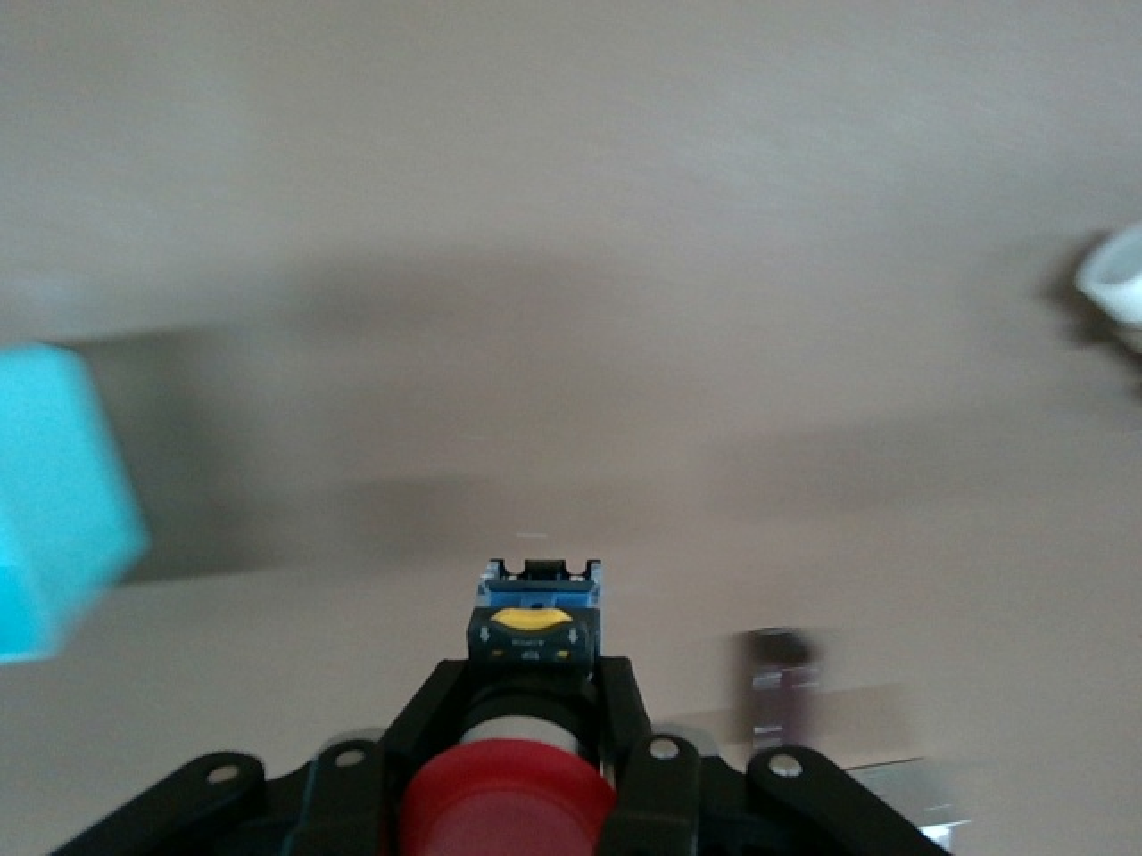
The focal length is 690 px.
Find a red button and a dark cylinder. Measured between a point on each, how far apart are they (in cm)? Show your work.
Red button: pixel (504, 803), depth ≈ 10.9 cm
Dark cylinder: pixel (778, 689), depth ≈ 30.8 cm
Gap across the image ≈ 11.6 cm
Depth gap = 30.8 - 10.9 = 19.9 cm
Total distance = sqrt(gap across the image^2 + depth gap^2) = sqrt(11.6^2 + 19.9^2) = 23.0 cm
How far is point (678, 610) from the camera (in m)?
0.32
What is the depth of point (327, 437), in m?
0.29
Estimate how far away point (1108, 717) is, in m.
0.34
